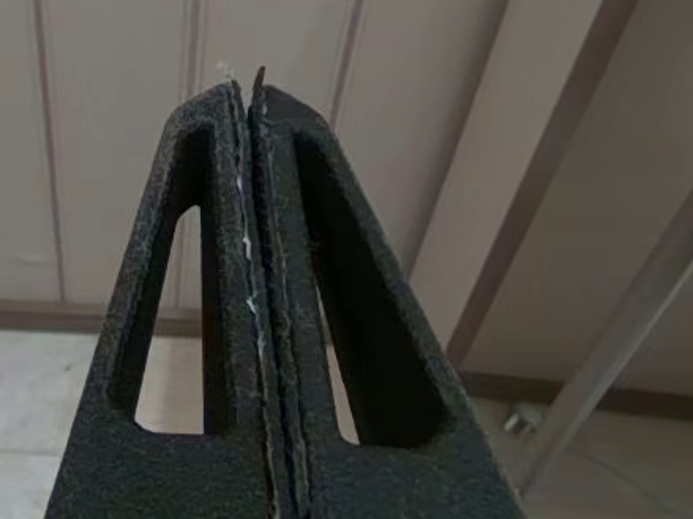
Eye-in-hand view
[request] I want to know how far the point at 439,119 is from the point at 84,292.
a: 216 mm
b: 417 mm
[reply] b: 417 mm
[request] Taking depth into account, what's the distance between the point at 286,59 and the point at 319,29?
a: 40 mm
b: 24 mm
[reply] a: 40 mm
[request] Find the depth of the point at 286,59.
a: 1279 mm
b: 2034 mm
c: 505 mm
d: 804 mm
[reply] d: 804 mm
